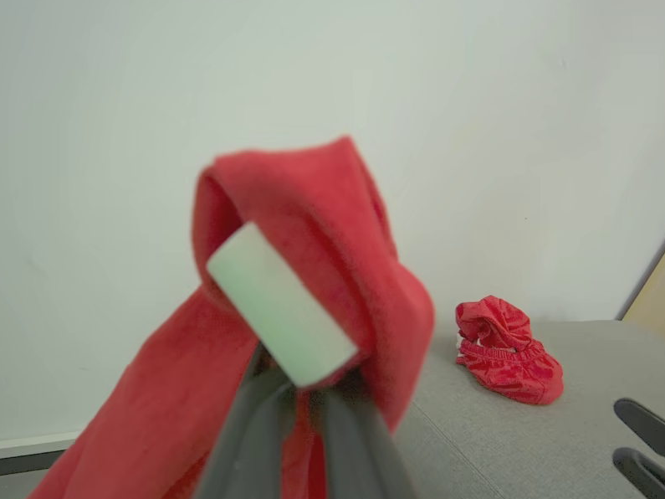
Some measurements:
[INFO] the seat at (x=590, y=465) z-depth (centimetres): 49.4
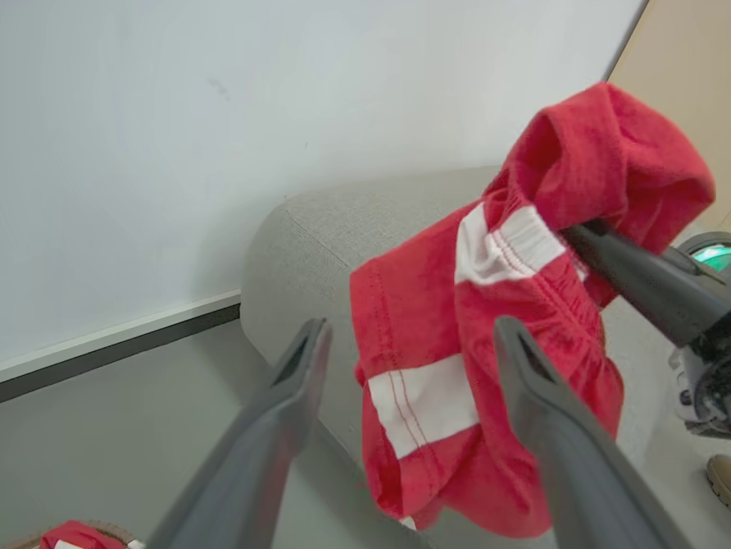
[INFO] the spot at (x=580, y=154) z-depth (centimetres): 13.0
